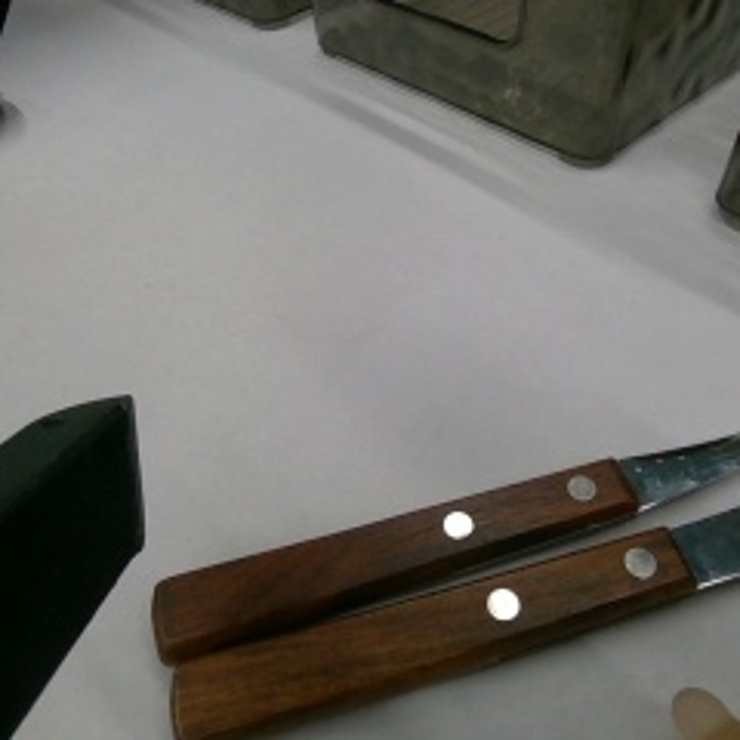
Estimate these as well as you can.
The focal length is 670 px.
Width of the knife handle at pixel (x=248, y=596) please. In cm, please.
1.3
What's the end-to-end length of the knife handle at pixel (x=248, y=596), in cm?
9.5
